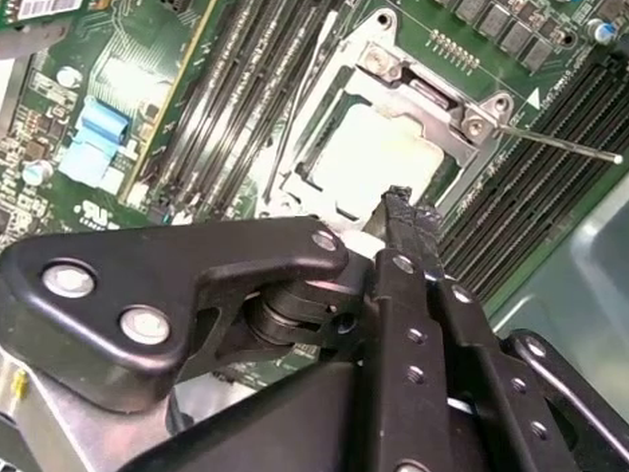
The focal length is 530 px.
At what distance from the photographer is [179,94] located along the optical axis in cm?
19.3

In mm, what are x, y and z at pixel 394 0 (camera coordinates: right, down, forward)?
(29, -85, 194)

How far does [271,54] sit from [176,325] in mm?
154

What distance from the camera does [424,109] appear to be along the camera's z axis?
20.3 cm

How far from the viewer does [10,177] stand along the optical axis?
24.0 centimetres

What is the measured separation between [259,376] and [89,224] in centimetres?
11.2

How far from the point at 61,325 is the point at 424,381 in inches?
2.00

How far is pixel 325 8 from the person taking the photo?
0.645 ft

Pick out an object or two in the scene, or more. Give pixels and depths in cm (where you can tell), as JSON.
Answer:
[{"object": "cpu", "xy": [366, 156], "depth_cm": 21.3}, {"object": "thin metal locking lever", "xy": [561, 138]}]

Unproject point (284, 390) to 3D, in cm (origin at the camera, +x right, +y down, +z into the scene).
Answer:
(-0.4, 2.3, 7.7)

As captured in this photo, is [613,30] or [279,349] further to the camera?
[613,30]

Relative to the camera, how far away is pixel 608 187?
0.713 ft

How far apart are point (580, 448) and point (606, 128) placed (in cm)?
15.0

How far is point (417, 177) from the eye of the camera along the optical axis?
215 mm

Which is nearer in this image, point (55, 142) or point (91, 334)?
point (91, 334)

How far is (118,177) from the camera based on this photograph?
0.237 metres

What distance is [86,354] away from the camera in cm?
6.6

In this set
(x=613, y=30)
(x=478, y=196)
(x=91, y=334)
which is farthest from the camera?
(x=478, y=196)
